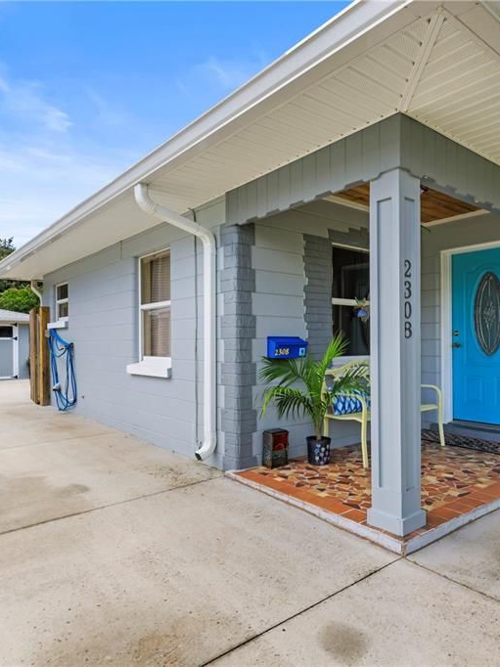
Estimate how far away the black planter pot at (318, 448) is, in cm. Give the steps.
Endpoints: (318, 436), (318, 465)
True size ≈ 26.3 cm
Apparent size = 465 - 436 = 29 px
Focal length ≈ 450 px
Depth = focal length · true size / apparent size = 450 · 26.3 / 29 = 408.1 cm
